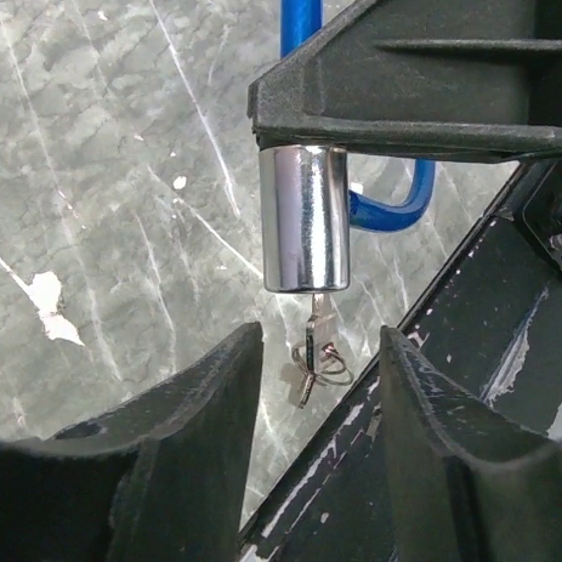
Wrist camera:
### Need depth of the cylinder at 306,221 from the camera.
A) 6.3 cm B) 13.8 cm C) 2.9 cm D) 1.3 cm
B

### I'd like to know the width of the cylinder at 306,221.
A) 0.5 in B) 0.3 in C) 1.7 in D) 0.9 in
D

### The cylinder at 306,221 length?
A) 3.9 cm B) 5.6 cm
A

